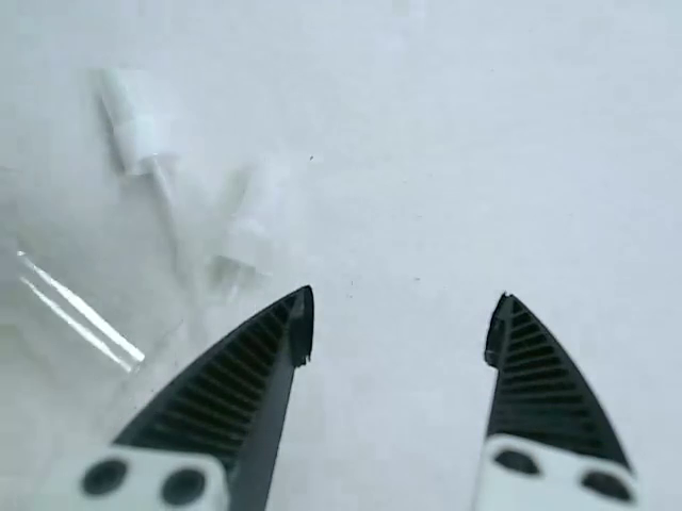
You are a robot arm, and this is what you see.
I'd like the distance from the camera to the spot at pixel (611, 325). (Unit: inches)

10.3 in.

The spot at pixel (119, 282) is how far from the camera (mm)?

214 mm.

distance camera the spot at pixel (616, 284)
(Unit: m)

0.264 m.

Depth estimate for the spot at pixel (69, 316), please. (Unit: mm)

207 mm.

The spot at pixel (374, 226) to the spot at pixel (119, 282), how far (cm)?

12.1 cm.

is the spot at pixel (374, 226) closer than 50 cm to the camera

Yes.

